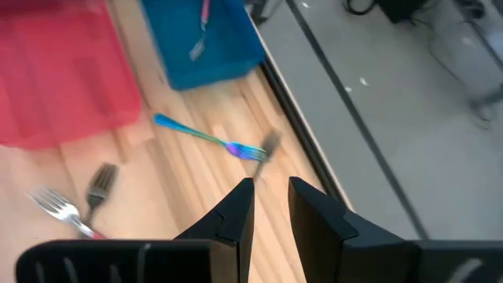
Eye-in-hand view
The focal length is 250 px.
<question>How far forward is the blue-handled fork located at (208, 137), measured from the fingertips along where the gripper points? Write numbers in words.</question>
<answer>Thirty-four centimetres</answer>
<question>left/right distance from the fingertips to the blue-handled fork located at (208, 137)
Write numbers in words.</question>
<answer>Left eight centimetres</answer>
